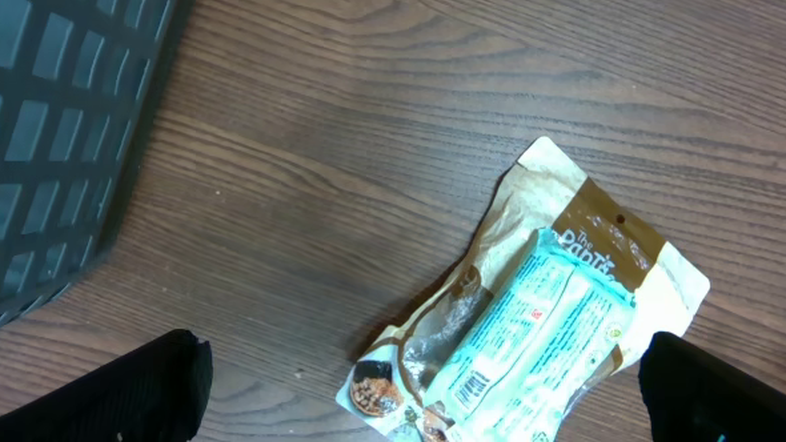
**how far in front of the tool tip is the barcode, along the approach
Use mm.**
Approx. 110 millimeters.

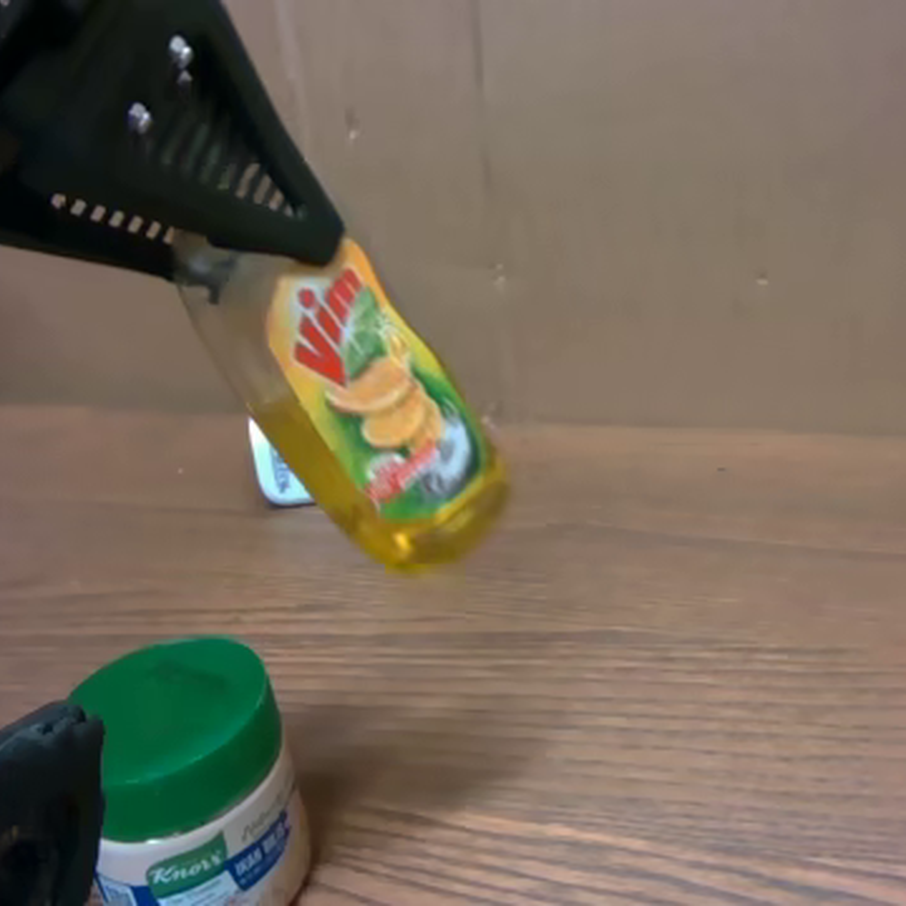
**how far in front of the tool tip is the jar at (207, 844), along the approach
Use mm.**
Approx. 99 millimeters.

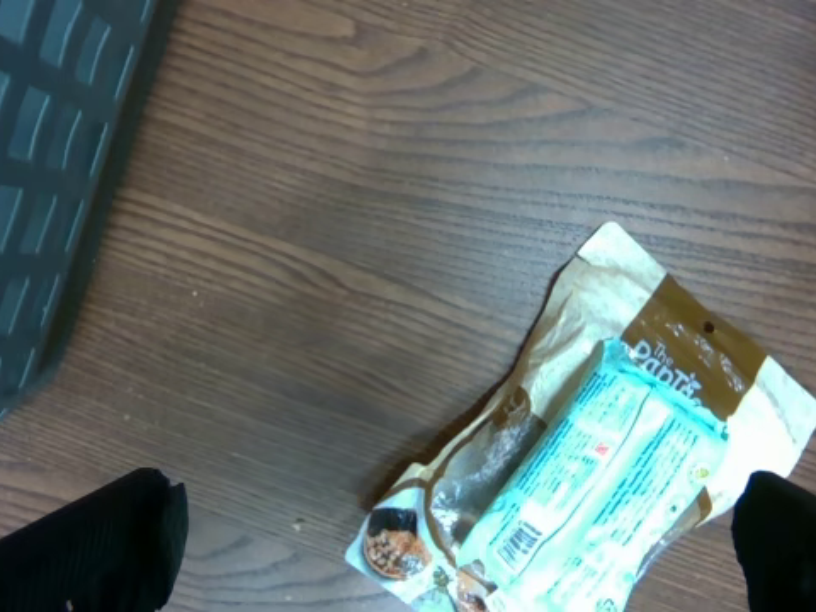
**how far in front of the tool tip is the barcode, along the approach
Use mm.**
Approx. 110 millimeters.

